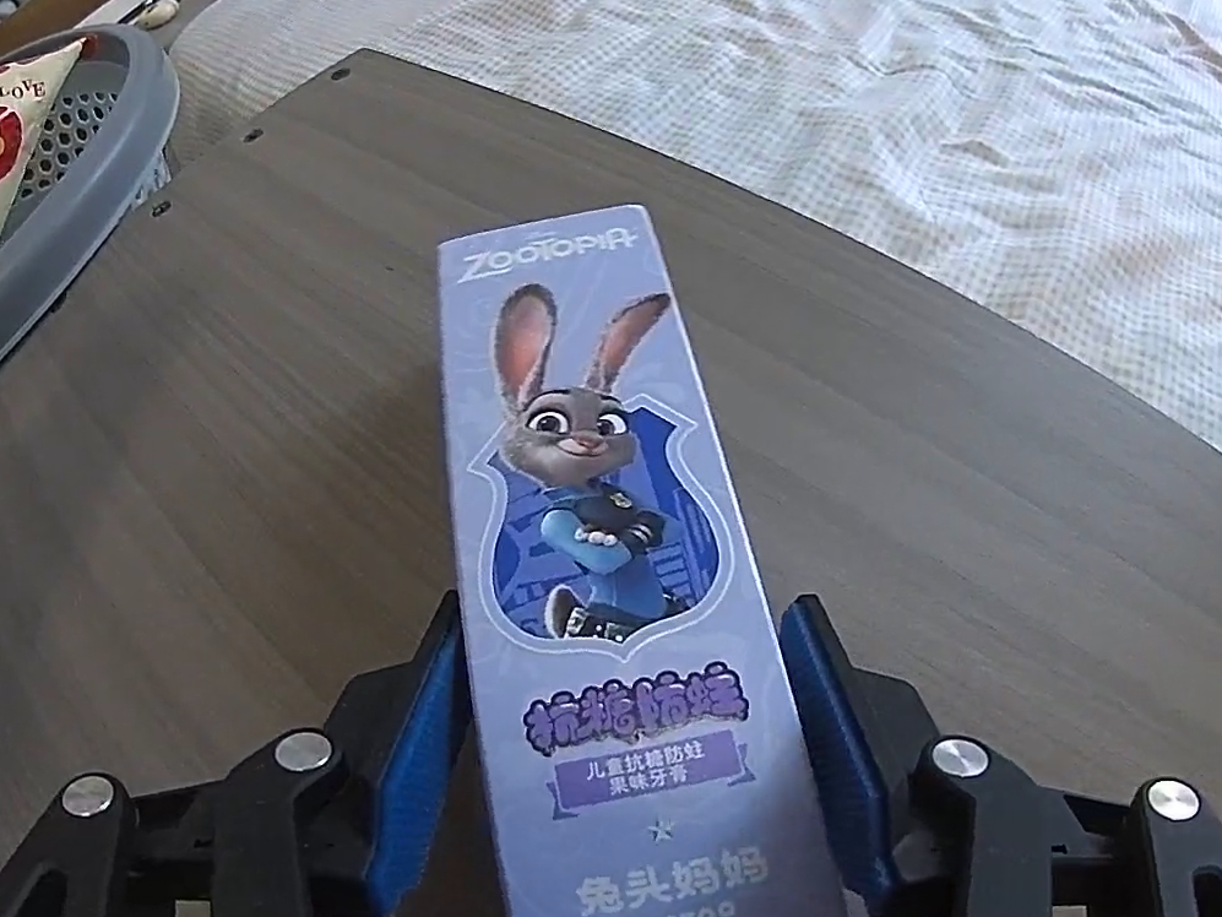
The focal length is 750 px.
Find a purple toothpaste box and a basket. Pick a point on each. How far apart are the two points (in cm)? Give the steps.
Purple toothpaste box: pixel (668, 875), depth ~ 8.1 cm
Basket: pixel (96, 162), depth ~ 20.0 cm
Gap across the image ~ 23.9 cm
Depth gap = 20.0 - 8.1 = 11.9 cm
Total distance = sqrt(gap across the image**2 + depth gap**2) = sqrt(23.9**2 + 11.9**2) = 26.7 cm
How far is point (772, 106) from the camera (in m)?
0.38
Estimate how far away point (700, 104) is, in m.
0.38
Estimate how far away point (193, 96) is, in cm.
47.9
